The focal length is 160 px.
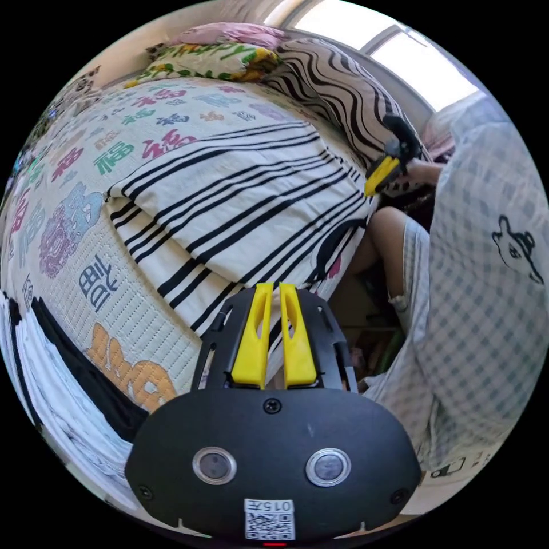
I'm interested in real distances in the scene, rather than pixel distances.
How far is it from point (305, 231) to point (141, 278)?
261 millimetres

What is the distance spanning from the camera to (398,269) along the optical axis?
345 mm

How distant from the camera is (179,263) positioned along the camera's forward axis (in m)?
0.186

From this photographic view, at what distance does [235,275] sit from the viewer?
0.683ft

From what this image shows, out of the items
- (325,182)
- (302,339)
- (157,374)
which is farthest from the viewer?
(325,182)

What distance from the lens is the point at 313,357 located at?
0.226ft

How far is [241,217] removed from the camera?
225 mm

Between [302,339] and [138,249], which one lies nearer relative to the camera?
[302,339]

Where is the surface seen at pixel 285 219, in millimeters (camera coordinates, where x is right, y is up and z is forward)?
(14, 102, 256)

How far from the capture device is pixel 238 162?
0.236m

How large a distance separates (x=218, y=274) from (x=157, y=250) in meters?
0.091

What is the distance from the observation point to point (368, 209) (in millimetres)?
386

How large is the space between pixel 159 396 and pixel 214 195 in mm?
289

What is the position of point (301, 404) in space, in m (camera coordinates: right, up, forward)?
(0.008, -0.043, 0.046)

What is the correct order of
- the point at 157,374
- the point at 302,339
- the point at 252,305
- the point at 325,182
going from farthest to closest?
the point at 325,182 → the point at 157,374 → the point at 252,305 → the point at 302,339

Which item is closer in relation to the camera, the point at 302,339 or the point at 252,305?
the point at 302,339

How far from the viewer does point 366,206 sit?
1.247 ft

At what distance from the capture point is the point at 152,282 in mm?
167

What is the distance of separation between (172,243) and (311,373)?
22.0 cm

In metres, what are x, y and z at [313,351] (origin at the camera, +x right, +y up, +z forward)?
(0.017, -0.034, 0.071)

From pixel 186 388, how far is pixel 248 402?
174 millimetres

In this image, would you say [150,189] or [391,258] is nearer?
[150,189]

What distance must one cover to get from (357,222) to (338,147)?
15.35 inches
